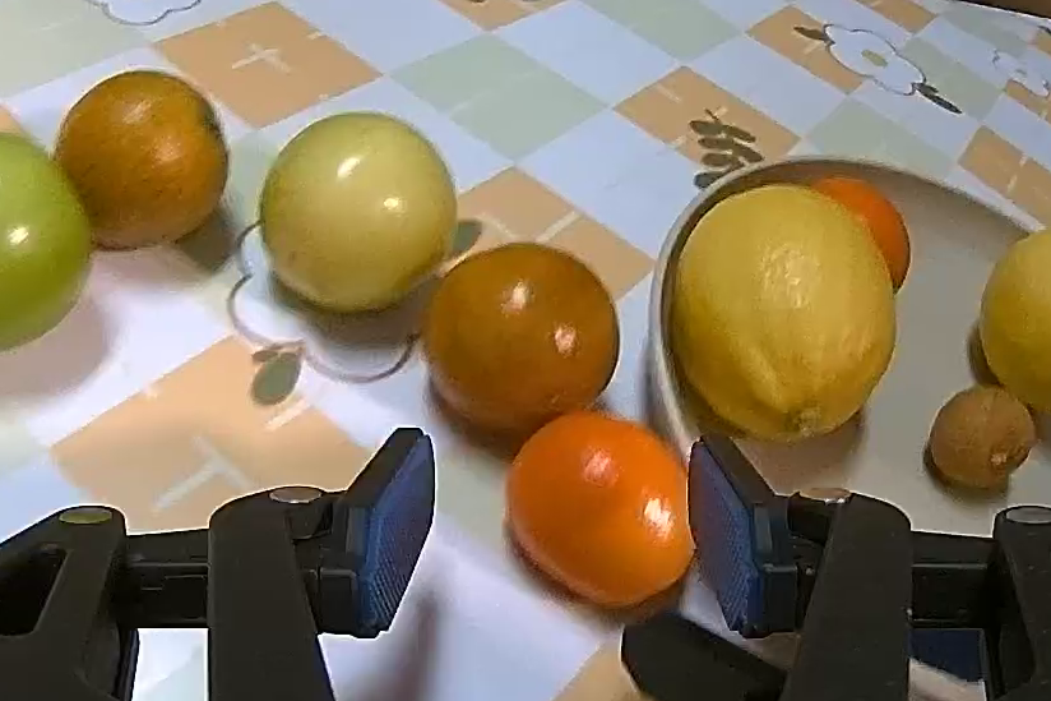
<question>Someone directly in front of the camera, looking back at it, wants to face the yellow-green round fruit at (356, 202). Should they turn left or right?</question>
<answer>Right</answer>
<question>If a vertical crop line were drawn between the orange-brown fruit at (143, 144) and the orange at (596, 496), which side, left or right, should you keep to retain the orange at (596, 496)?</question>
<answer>Right</answer>
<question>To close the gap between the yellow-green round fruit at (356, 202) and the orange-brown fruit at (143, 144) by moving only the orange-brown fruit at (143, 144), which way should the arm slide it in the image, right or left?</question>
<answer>Right</answer>
